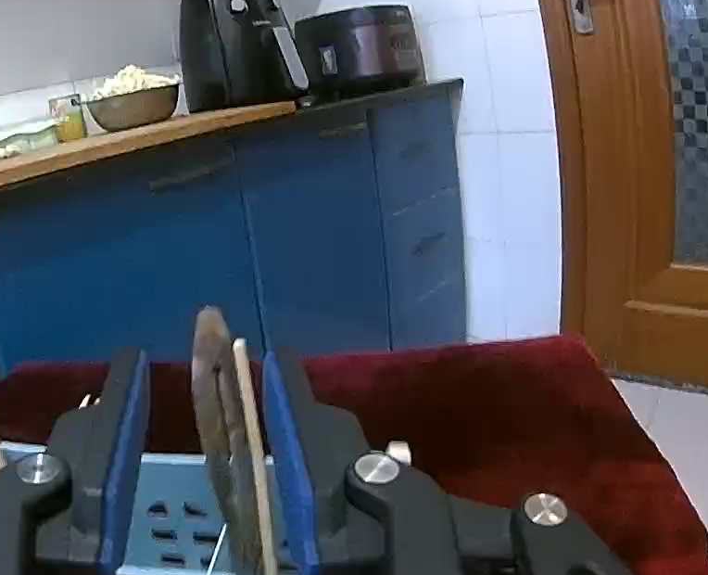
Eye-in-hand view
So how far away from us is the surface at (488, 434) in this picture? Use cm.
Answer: About 38.9cm.
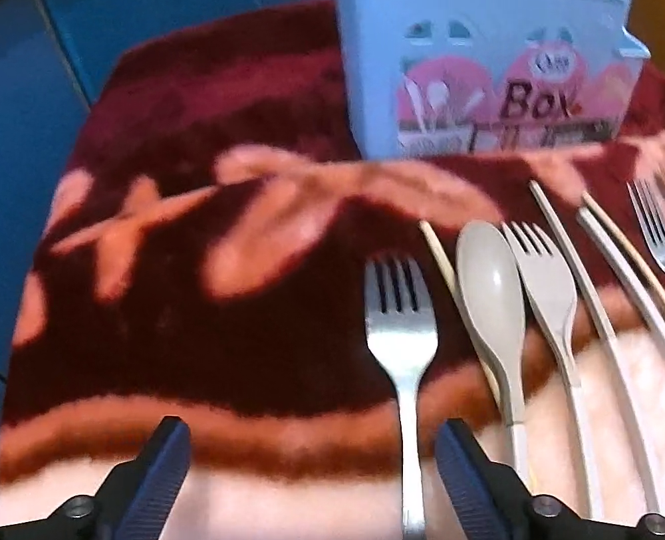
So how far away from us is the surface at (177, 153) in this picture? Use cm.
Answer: About 25.1cm.
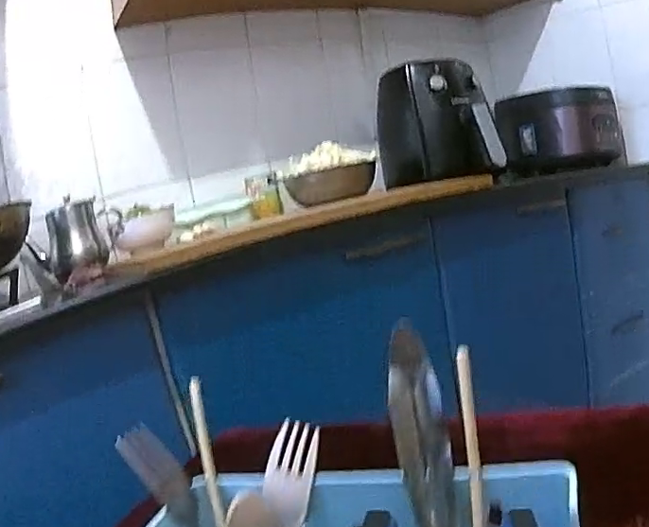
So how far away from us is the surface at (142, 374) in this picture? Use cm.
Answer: About 71.4cm.
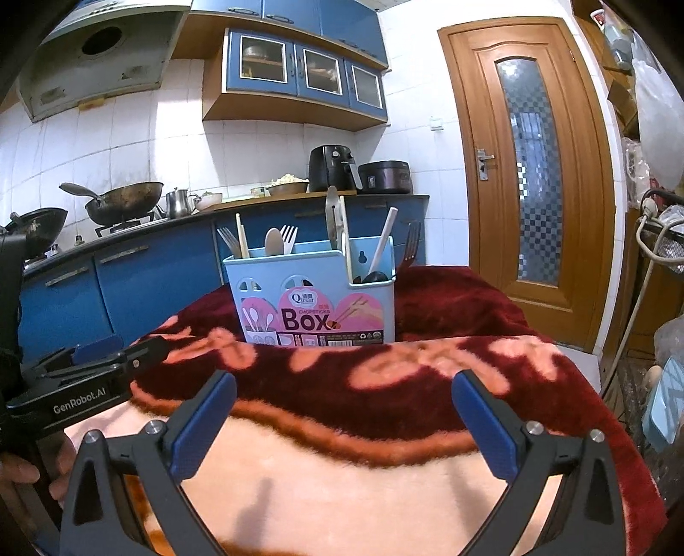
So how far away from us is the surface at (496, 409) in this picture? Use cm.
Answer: About 7.3cm.
